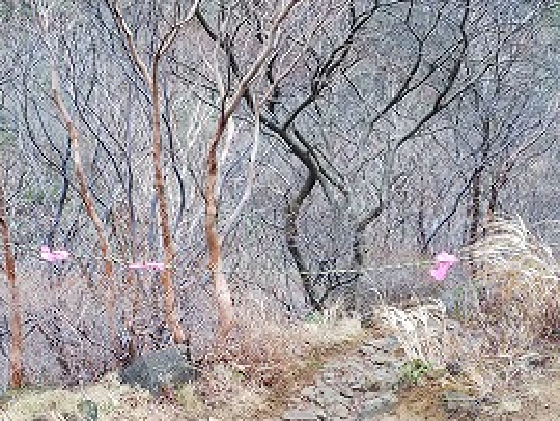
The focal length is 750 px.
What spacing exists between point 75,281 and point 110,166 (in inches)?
109

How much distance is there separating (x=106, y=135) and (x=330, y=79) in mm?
3380

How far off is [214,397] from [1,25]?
21.6 ft

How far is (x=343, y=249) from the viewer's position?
10547 millimetres

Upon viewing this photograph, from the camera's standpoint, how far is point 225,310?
5145 millimetres

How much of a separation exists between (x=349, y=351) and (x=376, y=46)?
21.7 feet

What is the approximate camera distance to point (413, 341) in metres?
4.96

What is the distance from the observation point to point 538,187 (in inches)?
501

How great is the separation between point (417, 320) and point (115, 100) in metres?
6.23

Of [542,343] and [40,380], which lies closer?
[542,343]

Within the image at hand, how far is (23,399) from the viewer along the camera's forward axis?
5195mm

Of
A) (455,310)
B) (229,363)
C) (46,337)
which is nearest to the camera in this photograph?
(229,363)

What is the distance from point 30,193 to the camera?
1090cm

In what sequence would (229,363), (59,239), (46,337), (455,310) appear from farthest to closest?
(59,239)
(46,337)
(455,310)
(229,363)

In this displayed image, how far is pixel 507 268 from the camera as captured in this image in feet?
18.9

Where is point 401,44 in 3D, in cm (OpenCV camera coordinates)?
(172, -232, 1132)

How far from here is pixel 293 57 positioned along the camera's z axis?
19.3ft

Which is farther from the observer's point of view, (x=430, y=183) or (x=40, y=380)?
(x=430, y=183)

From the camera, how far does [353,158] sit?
10.3 m

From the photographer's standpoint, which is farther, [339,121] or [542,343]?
[339,121]

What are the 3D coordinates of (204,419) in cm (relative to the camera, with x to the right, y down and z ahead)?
(-49, 135, 469)

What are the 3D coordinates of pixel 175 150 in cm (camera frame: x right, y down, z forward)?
(-131, -72, 945)

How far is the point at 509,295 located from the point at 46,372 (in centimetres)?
420
